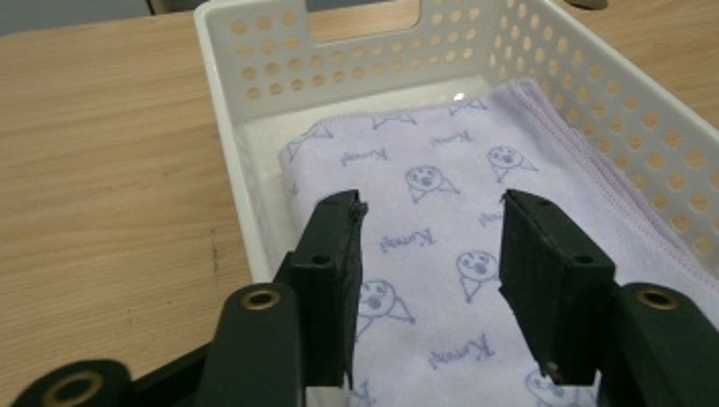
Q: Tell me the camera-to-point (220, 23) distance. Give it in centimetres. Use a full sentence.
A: Along the camera's viewing axis, point (220, 23) is 26.4 cm out.
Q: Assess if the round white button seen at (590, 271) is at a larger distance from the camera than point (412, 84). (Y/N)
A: I can't answer that: there isn't a round white button in the photo.
